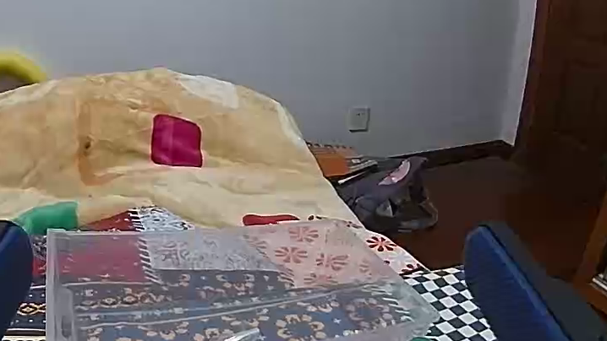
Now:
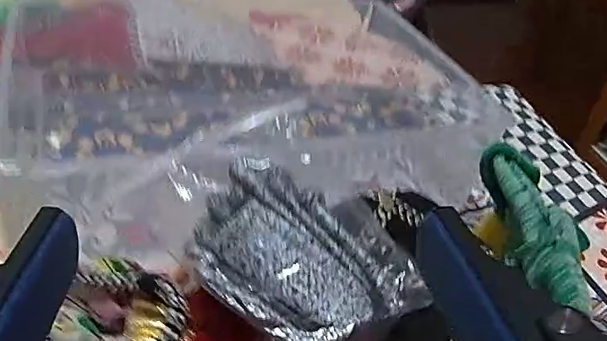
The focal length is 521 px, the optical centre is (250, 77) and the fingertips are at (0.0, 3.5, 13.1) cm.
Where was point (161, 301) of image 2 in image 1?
out of view
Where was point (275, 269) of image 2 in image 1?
out of view
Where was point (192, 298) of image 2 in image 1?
out of view
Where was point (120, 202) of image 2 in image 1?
out of view
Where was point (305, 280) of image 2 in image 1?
out of view
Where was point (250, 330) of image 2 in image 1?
out of view
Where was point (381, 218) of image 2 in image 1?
out of view
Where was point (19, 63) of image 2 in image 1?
[57, 291]
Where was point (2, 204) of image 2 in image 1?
out of view
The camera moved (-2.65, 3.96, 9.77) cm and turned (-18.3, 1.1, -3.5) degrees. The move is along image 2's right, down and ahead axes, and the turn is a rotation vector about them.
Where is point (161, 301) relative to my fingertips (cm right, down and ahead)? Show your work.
In image 1: out of view, so can't triangulate
Estimated depth: about 16.2 cm
Right of the camera: about -3.0 cm
Down from the camera: about 7.6 cm
From the fingertips = (right, down, depth) - fingertips = (-3.0, 7.6, 16.2) - (0.0, 3.5, 13.1) = (-3.0, 4.1, 3.1) cm
Between the fingers? no
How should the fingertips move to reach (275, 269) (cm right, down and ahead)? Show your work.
In image 1: out of view, so can't triangulate
Estimated depth: about 15.7 cm
Right of the camera: about 0.8 cm
Down from the camera: about 6.1 cm
From the fingertips = (right, down, depth) - fingertips = (0.8, 6.1, 15.7) - (0.0, 3.5, 13.1) = (0.8, 2.6, 2.6) cm
Between the fingers? no
